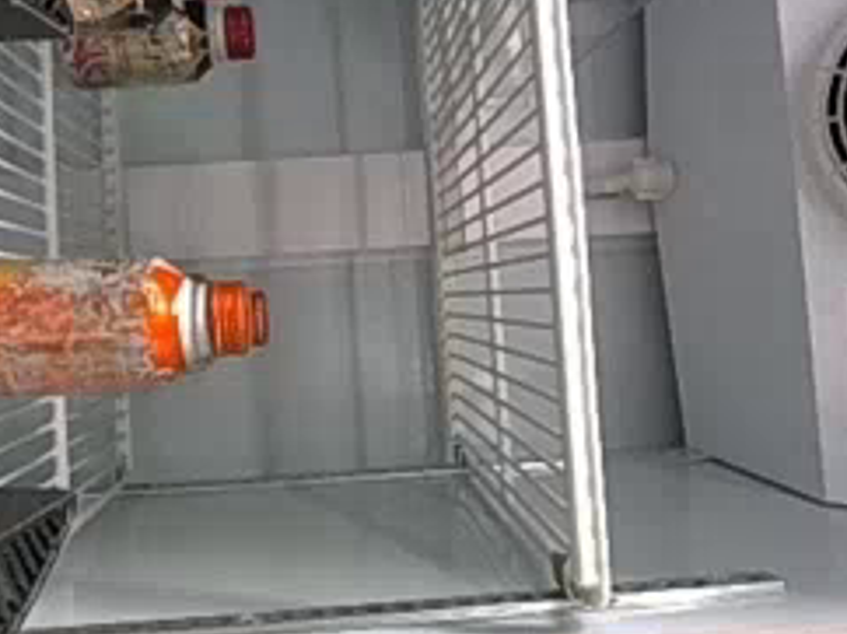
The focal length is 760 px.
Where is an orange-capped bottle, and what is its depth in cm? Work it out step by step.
Location: (85, 327)
Endpoints: (117, 264), (117, 390)
Size in the image = 390 − 264 = 126 px
Real size ≈ 6.0 cm
Depth = focal length × real size / size in the image = 760 × 6.0 / 126 = 36.2 cm
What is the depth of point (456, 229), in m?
0.61
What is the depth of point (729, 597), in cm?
34.8
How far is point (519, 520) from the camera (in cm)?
45.1
